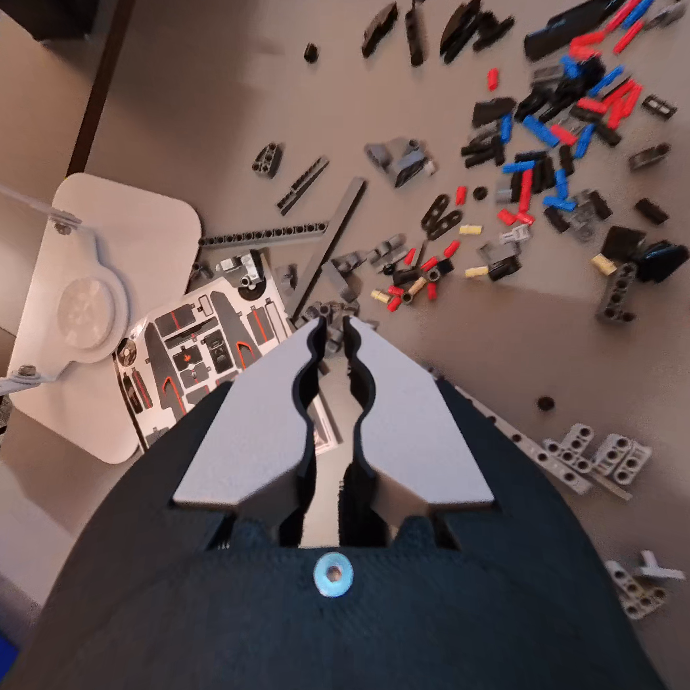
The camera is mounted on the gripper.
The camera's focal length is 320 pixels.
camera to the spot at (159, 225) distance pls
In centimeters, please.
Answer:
25.8
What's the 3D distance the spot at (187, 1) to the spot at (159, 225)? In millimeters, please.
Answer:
183
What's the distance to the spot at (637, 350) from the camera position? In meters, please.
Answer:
0.178
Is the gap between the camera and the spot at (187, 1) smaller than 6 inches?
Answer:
no
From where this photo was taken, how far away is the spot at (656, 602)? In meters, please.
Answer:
0.166
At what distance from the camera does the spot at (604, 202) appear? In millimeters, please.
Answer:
180
